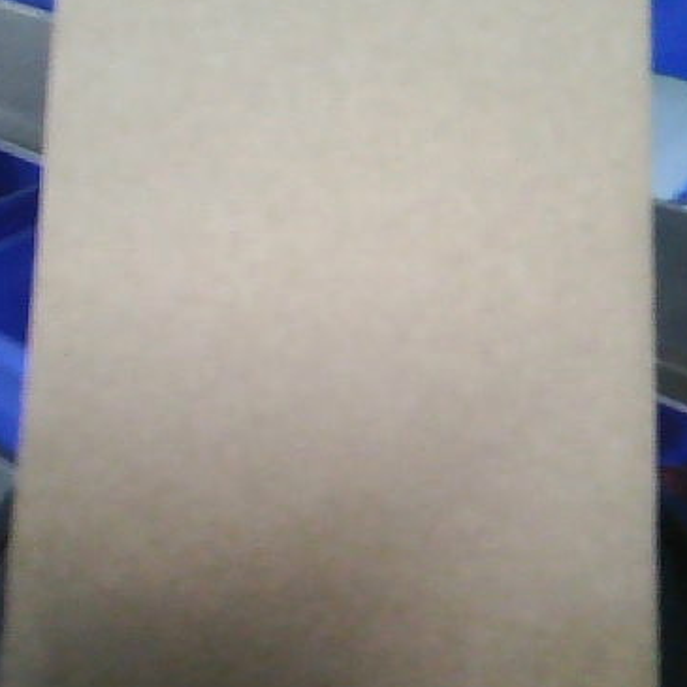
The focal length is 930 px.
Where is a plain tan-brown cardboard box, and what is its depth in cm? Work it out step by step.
Position in the image: (339, 362)
Edges: (32, 323), (652, 323)
Apparent span = 652 - 32 = 620 px
True span ≈ 5.5 cm
Distance from the camera = focal length * true span / apparent span = 930 * 5.5 / 620 = 8.2 cm
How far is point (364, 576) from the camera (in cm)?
8.0
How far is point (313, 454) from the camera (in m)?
0.081
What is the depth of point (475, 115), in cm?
8.4
